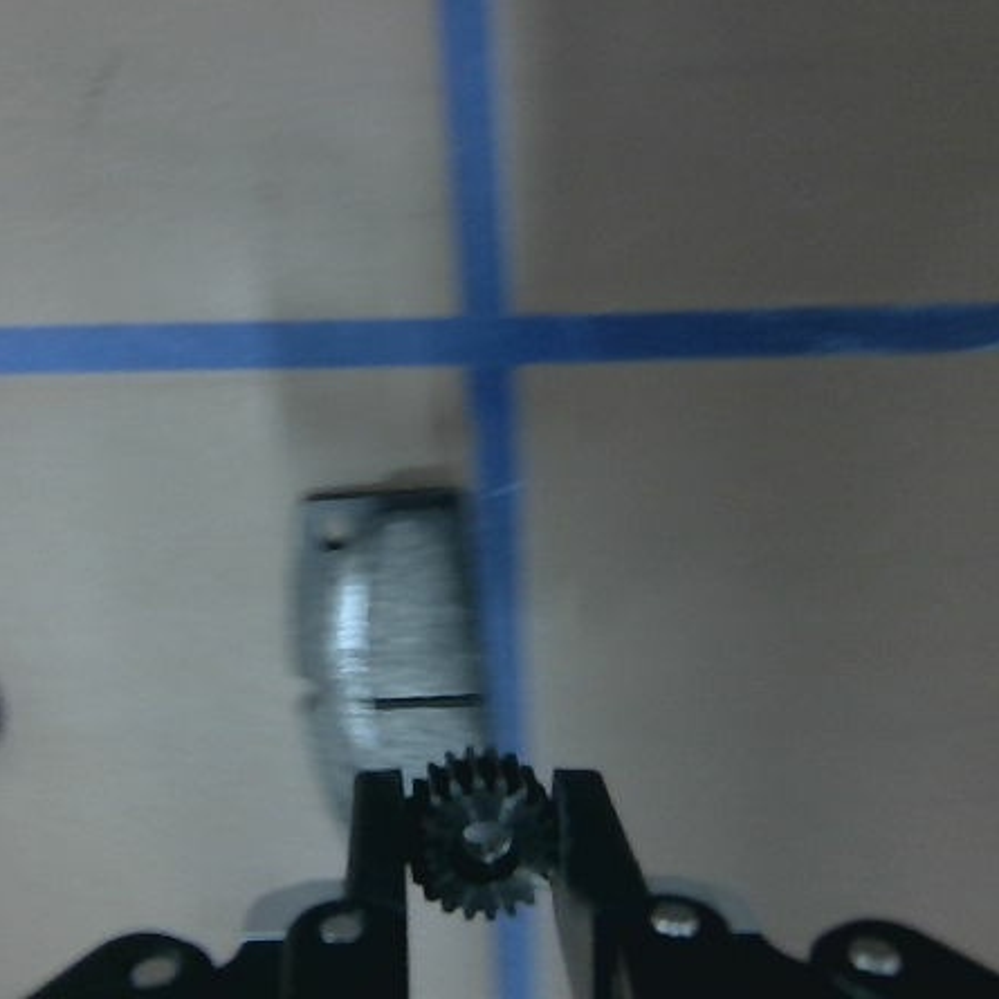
The range from the camera to the bearing gear at (483,820) is 14.3 cm.
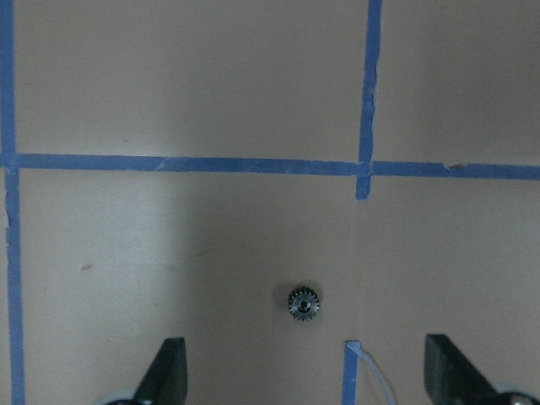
The range from the camera to the bearing gear at (305,304) is 27.3 cm.
